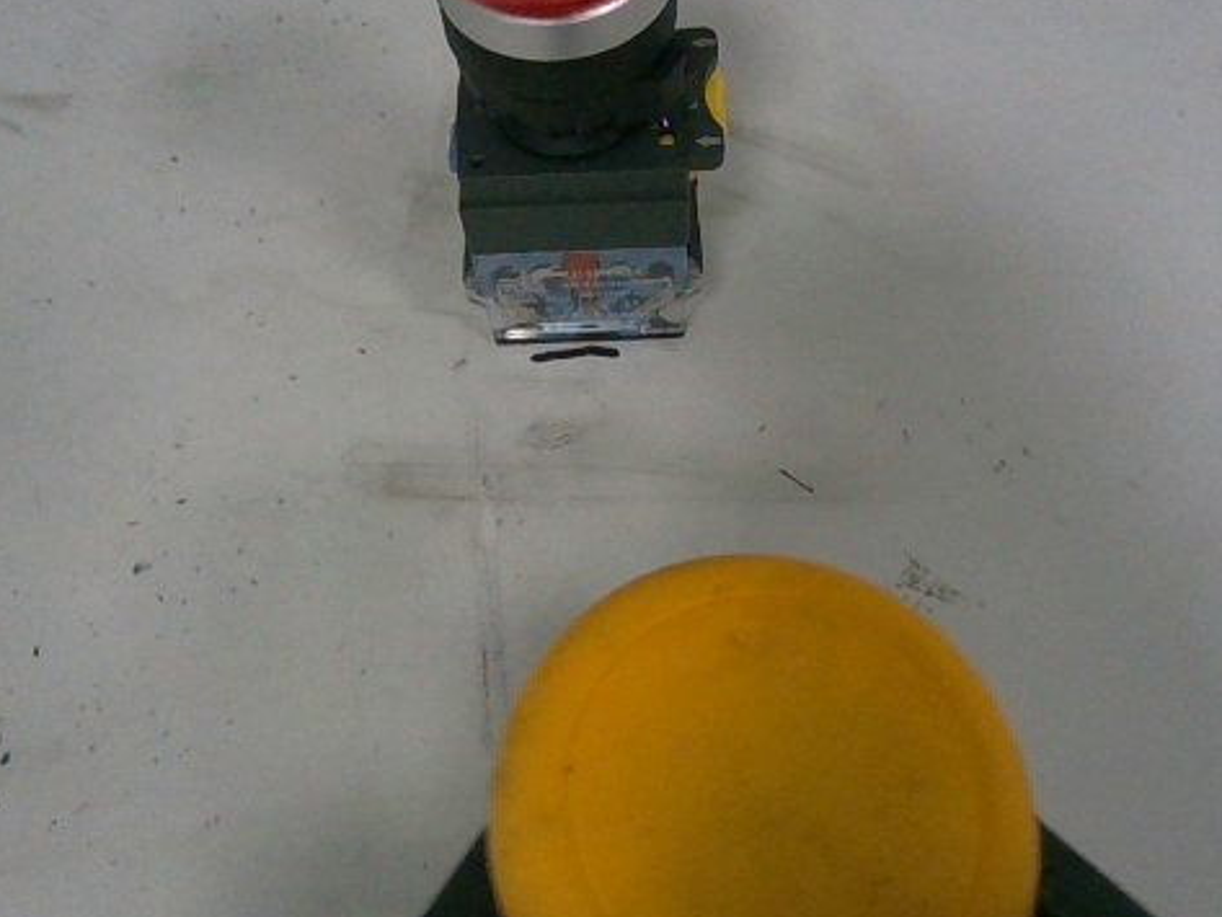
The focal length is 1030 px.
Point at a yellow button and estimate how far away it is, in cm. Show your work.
Pixel: (768, 833)
Opposite edges: (492, 834), (1037, 834)
Size in pixels = 1037 - 492 = 545 px
Physical size: about 3.7 cm
Depth = focal length * physical size / size in pixels = 1030 * 3.7 / 545 = 7.0 cm
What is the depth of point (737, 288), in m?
0.176
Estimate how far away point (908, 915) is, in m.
0.065
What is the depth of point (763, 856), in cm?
6.6
